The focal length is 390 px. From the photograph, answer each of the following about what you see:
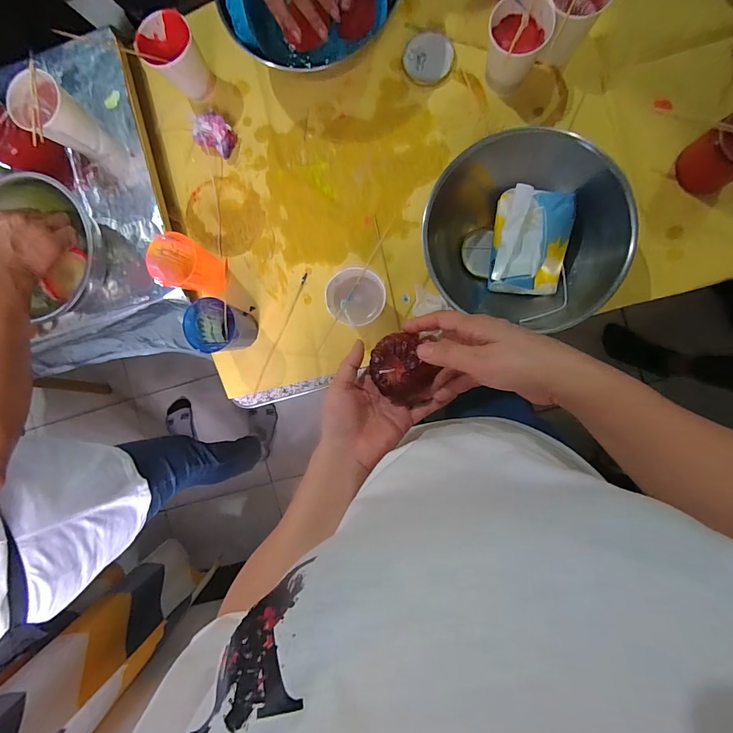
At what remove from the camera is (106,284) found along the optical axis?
0.562 m

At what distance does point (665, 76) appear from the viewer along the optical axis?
1.627ft

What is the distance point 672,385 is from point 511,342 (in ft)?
3.649

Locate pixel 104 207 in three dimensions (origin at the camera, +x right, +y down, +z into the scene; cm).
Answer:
(-37.9, -23.1, 56.4)

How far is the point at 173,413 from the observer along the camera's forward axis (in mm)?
1302

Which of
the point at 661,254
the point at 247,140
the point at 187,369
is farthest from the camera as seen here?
the point at 187,369

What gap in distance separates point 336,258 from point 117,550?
2.095ft

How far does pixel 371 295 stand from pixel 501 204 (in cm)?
19.8

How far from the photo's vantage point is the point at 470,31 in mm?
525

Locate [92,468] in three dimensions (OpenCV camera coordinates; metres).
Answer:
(-0.470, 0.176, 0.668)

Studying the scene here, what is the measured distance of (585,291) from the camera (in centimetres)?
47.8

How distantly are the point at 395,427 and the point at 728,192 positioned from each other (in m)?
0.521

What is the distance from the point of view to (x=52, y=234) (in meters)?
0.472

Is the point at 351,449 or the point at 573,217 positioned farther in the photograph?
the point at 573,217

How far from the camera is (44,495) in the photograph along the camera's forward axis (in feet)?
1.872

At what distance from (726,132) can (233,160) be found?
2.010ft

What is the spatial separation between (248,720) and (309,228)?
0.537m

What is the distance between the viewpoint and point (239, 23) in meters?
0.468

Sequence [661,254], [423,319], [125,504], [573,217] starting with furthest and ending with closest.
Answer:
[125,504]
[661,254]
[573,217]
[423,319]

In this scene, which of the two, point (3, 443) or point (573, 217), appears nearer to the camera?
point (3, 443)

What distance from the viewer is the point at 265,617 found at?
20.0 cm

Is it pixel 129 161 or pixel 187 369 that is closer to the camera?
pixel 129 161

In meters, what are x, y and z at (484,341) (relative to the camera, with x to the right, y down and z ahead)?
(0.095, -0.020, 0.315)
